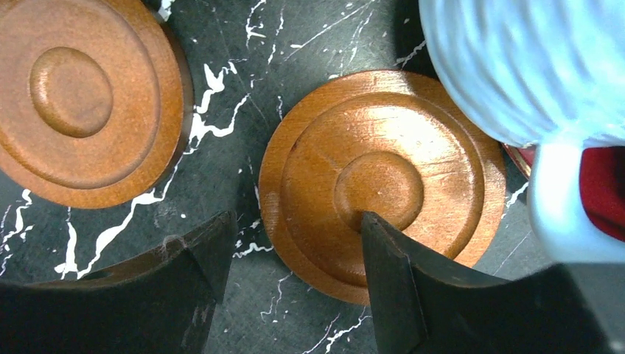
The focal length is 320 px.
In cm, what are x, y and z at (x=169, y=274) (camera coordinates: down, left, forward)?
(2.4, 3.6, 7.9)

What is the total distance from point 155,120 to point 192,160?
0.03 metres

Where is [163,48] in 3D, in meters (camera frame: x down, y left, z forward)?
(-0.058, 0.066, 0.139)

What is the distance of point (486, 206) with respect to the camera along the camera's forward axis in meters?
0.14

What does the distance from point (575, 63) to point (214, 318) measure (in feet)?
0.61

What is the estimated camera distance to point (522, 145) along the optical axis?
106 millimetres

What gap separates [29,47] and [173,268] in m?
0.14

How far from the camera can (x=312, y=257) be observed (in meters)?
0.15

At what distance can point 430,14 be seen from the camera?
0.305 ft

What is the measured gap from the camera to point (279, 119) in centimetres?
15.0

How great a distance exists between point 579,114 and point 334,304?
5.30 inches

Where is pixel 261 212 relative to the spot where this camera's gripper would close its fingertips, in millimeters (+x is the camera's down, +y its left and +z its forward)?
(-3, 16, 0)

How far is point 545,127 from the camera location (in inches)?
3.51

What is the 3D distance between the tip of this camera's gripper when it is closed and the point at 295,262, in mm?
22

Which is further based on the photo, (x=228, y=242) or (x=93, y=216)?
(x=93, y=216)

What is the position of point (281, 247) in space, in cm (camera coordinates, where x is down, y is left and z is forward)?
(3.2, 1.5, 15.3)

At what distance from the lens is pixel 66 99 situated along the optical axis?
151mm

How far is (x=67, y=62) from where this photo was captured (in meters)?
0.15

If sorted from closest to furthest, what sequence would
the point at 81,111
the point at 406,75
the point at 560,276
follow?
the point at 560,276, the point at 406,75, the point at 81,111

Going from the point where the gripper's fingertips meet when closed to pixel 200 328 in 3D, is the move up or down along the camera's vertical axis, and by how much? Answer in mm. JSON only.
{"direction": "down", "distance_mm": 30}

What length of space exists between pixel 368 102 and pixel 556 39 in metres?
0.07

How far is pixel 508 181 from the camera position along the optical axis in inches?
5.81

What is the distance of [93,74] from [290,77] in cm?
9.1

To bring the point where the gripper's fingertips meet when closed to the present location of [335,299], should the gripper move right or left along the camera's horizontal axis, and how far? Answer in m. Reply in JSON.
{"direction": "right", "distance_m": 0.020}

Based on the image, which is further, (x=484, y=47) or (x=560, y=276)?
(x=484, y=47)

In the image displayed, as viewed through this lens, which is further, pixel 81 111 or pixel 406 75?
pixel 81 111

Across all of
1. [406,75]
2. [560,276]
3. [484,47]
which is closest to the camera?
[560,276]
